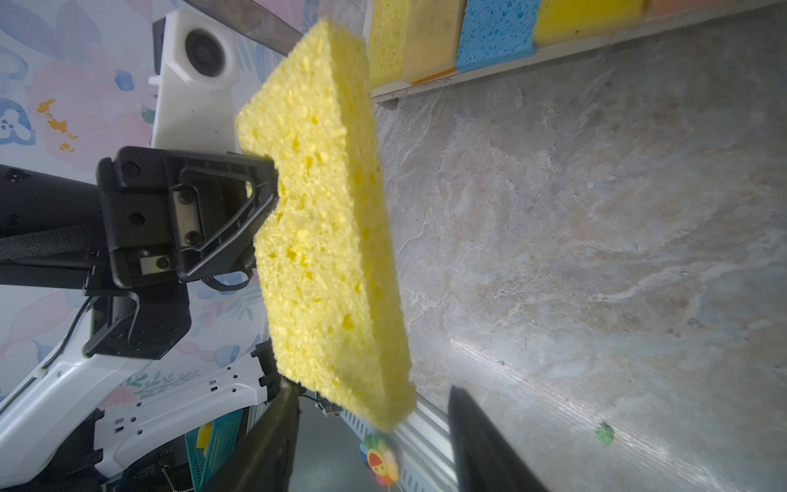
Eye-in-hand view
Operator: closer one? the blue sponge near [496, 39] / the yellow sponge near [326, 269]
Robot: yellow sponge
